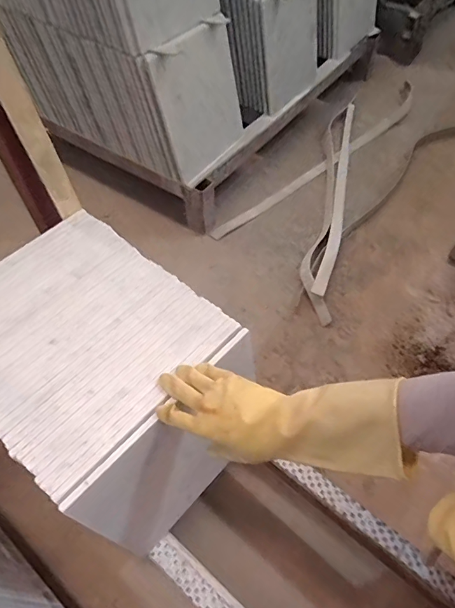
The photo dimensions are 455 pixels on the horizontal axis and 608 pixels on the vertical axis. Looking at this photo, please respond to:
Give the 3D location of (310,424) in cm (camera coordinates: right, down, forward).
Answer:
(7.9, 11.4, 37.8)

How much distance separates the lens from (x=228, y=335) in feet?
1.801

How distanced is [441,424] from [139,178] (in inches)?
47.49

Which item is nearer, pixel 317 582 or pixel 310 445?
pixel 310 445

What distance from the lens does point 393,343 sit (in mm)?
1066

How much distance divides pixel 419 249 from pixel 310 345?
19.36 inches

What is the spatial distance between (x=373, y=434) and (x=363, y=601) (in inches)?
23.46

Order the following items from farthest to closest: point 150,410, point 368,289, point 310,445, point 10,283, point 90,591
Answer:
point 368,289 → point 90,591 → point 10,283 → point 150,410 → point 310,445

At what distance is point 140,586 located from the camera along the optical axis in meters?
0.755

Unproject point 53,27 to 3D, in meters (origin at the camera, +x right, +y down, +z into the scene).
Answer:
(-0.419, -0.664, 1.101)

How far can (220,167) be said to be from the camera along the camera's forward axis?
1.272 m

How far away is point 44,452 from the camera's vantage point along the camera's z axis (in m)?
0.465

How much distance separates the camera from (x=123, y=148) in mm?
1253

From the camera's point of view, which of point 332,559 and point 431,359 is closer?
point 332,559

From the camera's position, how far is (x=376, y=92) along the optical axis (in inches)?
70.42

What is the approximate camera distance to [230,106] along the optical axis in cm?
126.6

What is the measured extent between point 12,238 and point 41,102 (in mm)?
406

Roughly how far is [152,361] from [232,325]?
11.6cm

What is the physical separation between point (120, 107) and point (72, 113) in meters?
0.211

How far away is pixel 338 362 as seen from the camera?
1048 millimetres

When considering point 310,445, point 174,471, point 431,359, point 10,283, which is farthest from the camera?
point 431,359

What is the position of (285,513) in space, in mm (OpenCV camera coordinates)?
(124, 448, 834)

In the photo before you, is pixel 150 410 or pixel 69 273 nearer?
pixel 150 410
